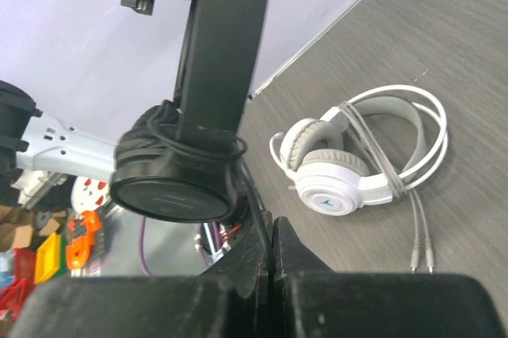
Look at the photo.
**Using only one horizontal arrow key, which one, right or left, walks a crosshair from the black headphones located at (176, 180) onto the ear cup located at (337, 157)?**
right

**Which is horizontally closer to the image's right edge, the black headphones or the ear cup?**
the ear cup

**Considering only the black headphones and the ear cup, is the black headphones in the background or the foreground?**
the foreground

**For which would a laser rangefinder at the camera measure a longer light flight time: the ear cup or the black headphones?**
the ear cup

